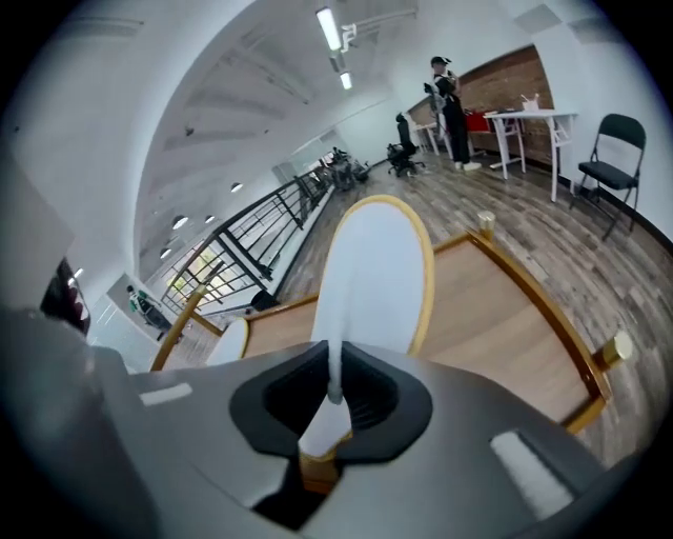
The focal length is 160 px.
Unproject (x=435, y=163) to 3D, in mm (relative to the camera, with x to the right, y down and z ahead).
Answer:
(1973, -1983, 2573)

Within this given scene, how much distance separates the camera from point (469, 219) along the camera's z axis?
112.4 cm

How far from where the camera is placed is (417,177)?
2450mm

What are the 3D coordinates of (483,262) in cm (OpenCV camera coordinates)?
(20.8, 0.0, 17.9)

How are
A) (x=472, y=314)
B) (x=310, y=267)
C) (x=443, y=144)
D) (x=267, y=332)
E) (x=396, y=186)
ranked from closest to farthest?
(x=472, y=314) → (x=267, y=332) → (x=310, y=267) → (x=396, y=186) → (x=443, y=144)

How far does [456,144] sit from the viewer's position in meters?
1.696

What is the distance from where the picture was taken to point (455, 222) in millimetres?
1194

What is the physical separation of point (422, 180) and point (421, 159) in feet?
5.604

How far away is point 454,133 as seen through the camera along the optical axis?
61.74 inches

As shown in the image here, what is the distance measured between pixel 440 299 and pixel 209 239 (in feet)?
6.499

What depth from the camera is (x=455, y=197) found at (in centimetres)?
145.9

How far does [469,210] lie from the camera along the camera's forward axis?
1208mm

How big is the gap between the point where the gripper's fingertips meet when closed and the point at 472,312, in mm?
172

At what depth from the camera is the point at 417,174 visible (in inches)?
101.78

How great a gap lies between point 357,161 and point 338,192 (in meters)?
1.086

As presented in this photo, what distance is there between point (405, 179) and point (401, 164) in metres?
0.804

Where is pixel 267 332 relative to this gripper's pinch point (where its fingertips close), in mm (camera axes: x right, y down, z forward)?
(-136, 89, 188)

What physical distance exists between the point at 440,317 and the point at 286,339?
0.795 feet

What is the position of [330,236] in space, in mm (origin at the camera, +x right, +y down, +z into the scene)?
(-99, -392, 2329)

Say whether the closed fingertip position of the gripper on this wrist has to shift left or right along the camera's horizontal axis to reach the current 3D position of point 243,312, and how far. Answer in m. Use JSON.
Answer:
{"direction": "left", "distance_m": 1.286}

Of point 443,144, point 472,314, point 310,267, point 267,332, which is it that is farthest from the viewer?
point 443,144

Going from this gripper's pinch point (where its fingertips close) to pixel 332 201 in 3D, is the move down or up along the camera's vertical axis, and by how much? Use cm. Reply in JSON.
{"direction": "up", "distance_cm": 169.7}

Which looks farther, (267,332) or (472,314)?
(267,332)

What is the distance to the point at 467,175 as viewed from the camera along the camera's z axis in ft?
5.504

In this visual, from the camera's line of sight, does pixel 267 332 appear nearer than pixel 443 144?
Yes

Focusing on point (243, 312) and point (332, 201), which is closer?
point (243, 312)

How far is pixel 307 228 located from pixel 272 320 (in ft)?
9.340
